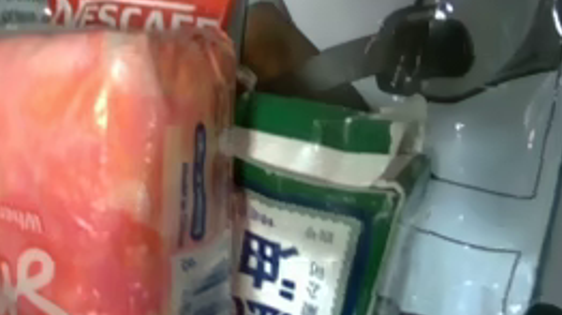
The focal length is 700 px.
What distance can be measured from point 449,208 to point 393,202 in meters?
0.025

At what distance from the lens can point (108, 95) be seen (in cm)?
7.9

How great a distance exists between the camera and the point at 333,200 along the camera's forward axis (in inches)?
3.92

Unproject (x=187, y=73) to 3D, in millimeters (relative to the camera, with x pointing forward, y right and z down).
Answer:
(85, -12, -10)

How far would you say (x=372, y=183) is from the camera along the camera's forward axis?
10.0 centimetres

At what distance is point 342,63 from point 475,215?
3.4cm

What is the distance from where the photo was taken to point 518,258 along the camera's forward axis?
0.127 m

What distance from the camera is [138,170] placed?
0.081 meters

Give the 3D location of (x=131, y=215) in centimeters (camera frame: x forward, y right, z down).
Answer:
(8.2, -1.8, 0.7)

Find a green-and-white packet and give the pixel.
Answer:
(303, 292)

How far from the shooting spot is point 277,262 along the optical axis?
10.2 centimetres

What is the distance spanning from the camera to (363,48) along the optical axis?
11.6 cm

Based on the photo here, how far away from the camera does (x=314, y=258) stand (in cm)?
10.2

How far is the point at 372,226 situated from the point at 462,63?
1.31 inches

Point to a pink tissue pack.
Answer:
(39, 247)

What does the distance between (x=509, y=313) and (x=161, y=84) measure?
0.080 m
